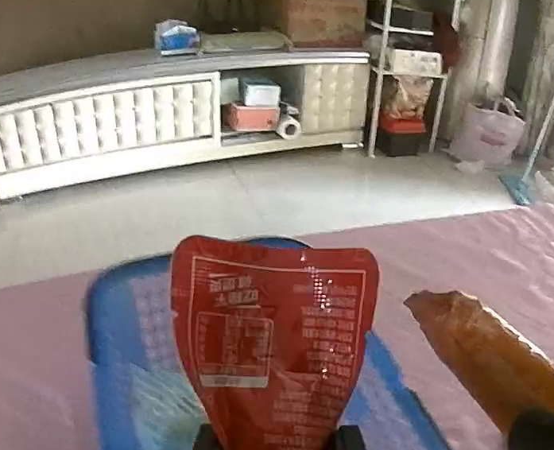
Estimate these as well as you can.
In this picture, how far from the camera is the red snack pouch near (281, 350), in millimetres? 111 millimetres.
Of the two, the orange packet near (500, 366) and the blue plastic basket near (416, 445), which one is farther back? The blue plastic basket.
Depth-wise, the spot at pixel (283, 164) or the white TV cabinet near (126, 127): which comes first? The white TV cabinet near (126, 127).
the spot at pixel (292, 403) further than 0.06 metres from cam Yes.
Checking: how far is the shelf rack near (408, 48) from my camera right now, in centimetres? 168.5 centimetres.
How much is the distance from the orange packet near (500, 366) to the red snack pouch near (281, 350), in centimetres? 6.9 centimetres.
